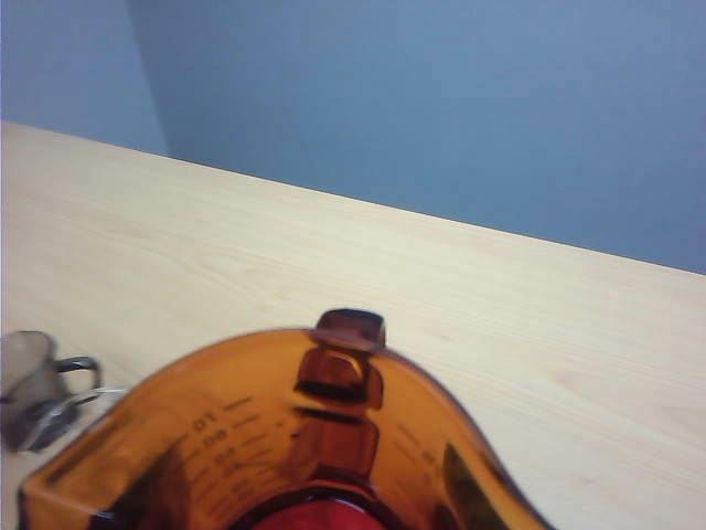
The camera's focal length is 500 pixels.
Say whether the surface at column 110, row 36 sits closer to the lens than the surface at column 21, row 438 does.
no
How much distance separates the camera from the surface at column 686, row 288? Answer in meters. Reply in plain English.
From the viewpoint of this photo, the surface at column 686, row 288 is 0.455 m away.
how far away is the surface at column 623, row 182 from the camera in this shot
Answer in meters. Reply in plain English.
The distance between the lens and the surface at column 623, row 182 is 1.455 m.
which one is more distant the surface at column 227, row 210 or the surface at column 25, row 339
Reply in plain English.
Looking at the surface at column 227, row 210 and the surface at column 25, row 339, the one further back is the surface at column 227, row 210.
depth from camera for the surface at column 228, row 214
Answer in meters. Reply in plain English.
The surface at column 228, row 214 lies at roughly 0.619 m from the camera.
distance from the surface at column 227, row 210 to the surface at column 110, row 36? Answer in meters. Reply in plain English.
From the surface at column 227, row 210 to the surface at column 110, row 36 it is 2.098 m.
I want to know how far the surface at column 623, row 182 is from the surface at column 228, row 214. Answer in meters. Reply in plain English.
The actual distance between the surface at column 623, row 182 and the surface at column 228, row 214 is close to 1.258 m.
